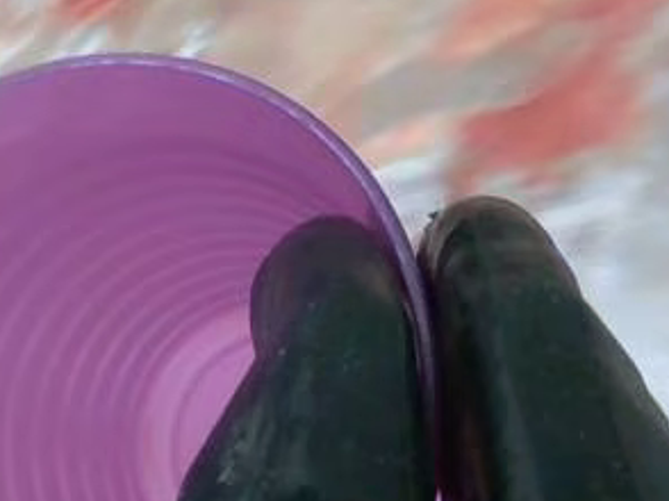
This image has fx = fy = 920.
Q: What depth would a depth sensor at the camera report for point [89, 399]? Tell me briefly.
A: The range from the camera to point [89, 399] is 14.5 centimeters.
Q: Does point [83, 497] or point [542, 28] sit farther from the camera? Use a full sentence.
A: Between point [83, 497] and point [542, 28], the greater distance from the camera belongs to point [542, 28].
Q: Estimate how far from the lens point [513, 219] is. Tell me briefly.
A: The picture puts point [513, 219] at a depth of 8.9 centimeters.
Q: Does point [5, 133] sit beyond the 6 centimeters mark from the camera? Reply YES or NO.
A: YES
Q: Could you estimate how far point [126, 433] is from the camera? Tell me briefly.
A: The range from the camera to point [126, 433] is 14.8 centimeters.
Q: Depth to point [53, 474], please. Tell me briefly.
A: The distance from the camera to point [53, 474] is 13.8 centimeters.
